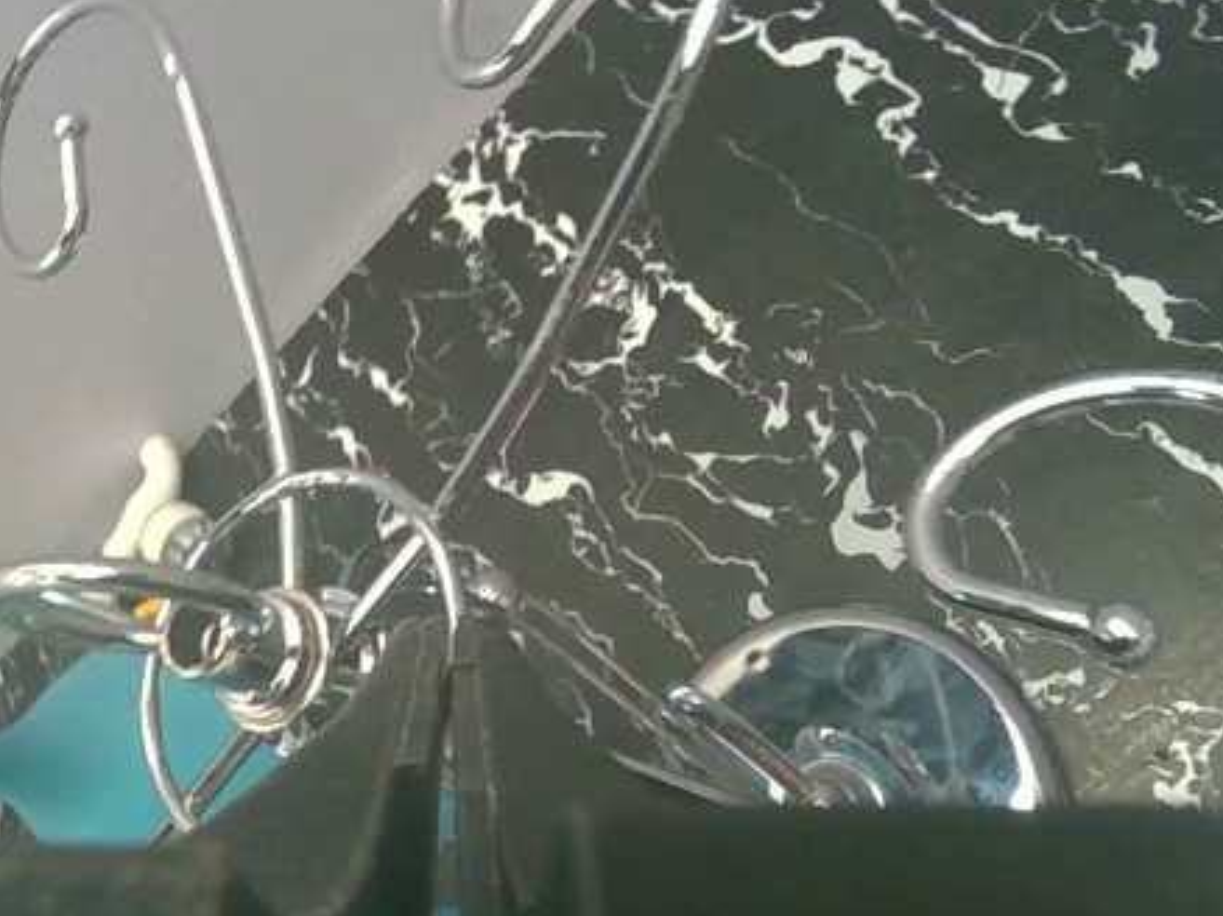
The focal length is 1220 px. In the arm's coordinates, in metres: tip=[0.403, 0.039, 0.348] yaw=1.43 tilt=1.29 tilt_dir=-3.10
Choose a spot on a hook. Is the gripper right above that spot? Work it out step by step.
Hook: at (1115, 629)
Where the gripper would land: (935, 828)
Error right in the picture: about 0.067 m
Error up in the picture: about 0.060 m
Picture right, in the arm's axes = (cos(yaw), sin(yaw)) = (cos(1.43), sin(1.43)) = (0.140, 0.990)
Picture up, in the arm's axes = (-sin(yaw), cos(yaw)) = (-0.990, 0.140)
Move = error right * picture right + error up * picture up = 0.067 * (0.140, 0.990) + 0.060 * (-0.990, 0.140) = (-0.050, 0.075) m
Goal = tip + move = (0.403, 0.039) + (-0.050, 0.075) = (0.353, 0.114) m
Length of the move = sqrt((-0.050)^2 + 0.075^2) = 0.090 m
Lined up (within 0.02 m)? 0.090 >= 0.02, so no
